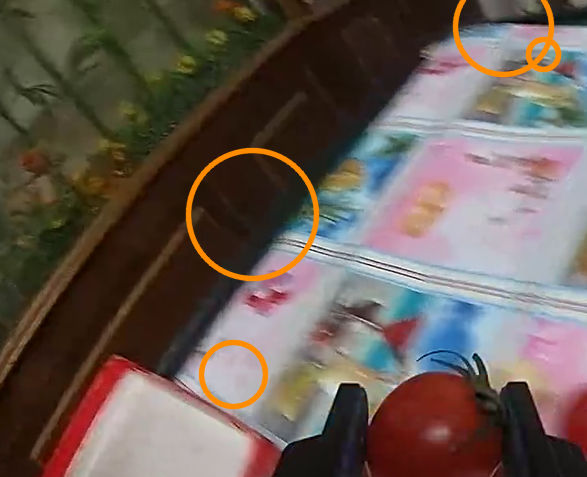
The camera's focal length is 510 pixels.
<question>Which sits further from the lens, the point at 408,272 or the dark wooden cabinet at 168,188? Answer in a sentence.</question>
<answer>The more distant is the dark wooden cabinet at 168,188.</answer>
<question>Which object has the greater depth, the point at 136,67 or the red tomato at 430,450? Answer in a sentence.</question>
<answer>The point at 136,67 is further away.</answer>
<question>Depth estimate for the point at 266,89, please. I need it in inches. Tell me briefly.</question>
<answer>Looks like 48 inches.</answer>
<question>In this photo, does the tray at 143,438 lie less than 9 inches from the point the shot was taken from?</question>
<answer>No</answer>
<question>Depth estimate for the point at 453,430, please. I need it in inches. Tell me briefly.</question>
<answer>About 4 inches from the camera.</answer>
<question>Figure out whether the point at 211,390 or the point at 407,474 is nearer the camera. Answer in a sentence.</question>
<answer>The closer one is the point at 407,474.</answer>
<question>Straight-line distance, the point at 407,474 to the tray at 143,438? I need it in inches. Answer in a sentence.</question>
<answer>It's about 12 inches.</answer>
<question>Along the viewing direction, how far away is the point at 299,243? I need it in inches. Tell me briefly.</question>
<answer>About 16 inches.</answer>
